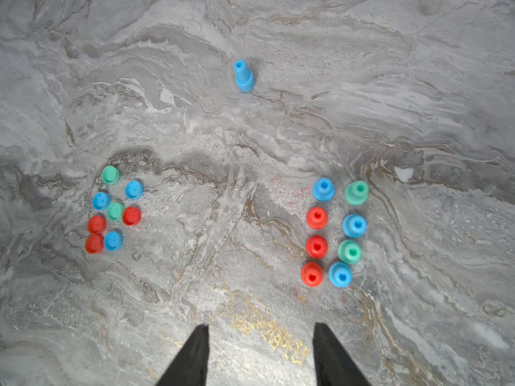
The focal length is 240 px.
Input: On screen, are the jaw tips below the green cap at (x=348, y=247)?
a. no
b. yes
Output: b
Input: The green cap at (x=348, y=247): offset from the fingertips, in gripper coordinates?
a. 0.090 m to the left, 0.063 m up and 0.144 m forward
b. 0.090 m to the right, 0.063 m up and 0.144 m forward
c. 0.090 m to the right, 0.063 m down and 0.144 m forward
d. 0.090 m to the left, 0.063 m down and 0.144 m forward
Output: c
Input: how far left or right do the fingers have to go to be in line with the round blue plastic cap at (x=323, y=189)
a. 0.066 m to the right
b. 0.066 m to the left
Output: a
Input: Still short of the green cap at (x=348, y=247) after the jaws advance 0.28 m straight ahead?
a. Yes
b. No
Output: b
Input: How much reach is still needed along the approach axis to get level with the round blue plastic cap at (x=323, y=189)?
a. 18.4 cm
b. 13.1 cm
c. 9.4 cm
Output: a
